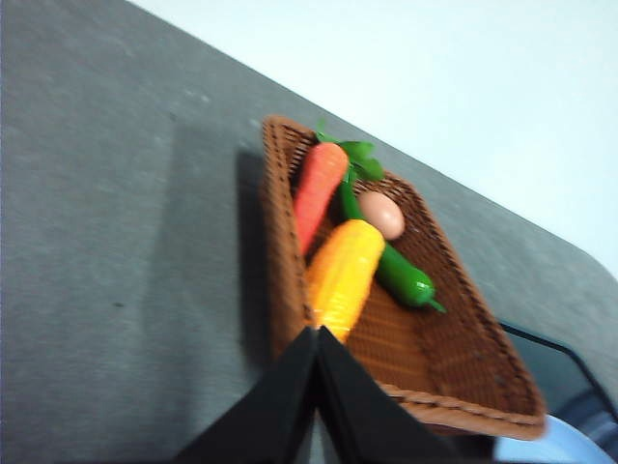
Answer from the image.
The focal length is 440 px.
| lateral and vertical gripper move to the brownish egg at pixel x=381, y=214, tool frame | 64 mm to the right; 64 mm down. |
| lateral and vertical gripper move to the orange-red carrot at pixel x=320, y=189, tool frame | 2 mm to the right; 25 mm down. |
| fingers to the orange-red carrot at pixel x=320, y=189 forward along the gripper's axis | 255 mm. |
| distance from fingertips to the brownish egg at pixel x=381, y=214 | 320 mm. |
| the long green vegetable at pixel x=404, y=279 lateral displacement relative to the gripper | 73 mm to the right. |
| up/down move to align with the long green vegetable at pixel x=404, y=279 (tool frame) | 97 mm down. |
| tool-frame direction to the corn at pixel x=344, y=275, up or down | Down. |
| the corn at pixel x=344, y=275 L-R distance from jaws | 18 mm to the right. |
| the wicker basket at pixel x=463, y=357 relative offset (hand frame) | 112 mm to the right; 136 mm down; 177 mm forward. |
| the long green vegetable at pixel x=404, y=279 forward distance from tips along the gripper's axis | 229 mm. |
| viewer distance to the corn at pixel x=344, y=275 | 291 mm. |
